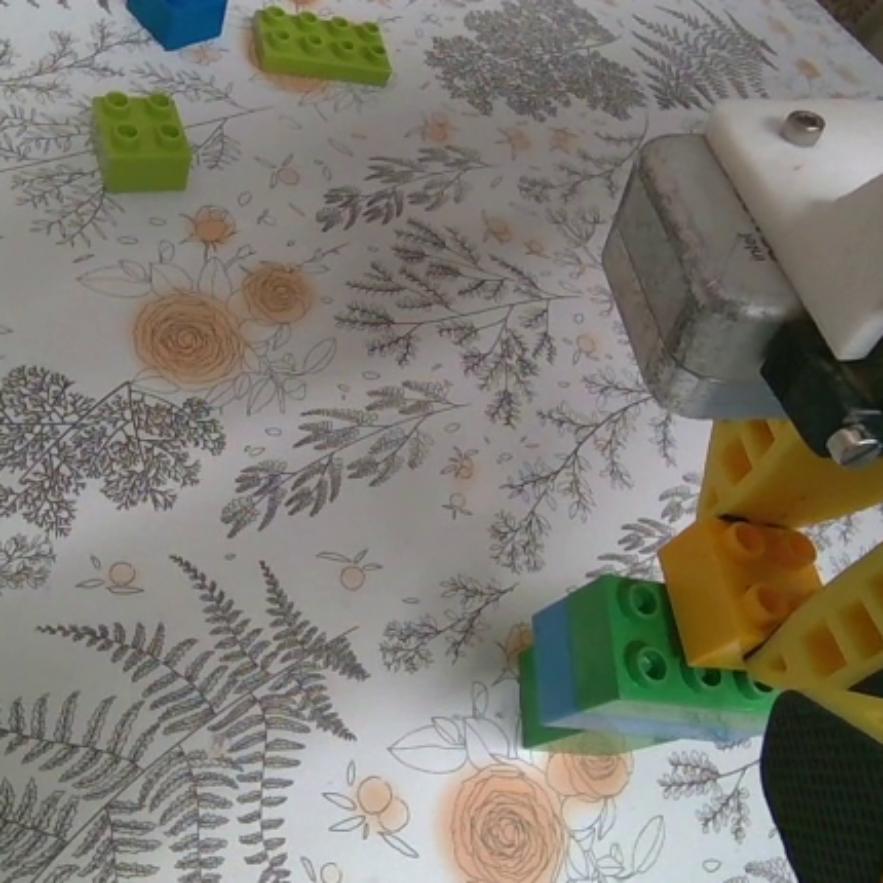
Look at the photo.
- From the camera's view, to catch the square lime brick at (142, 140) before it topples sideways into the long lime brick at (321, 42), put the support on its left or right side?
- Right
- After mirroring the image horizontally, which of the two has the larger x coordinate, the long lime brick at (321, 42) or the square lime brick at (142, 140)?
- The square lime brick
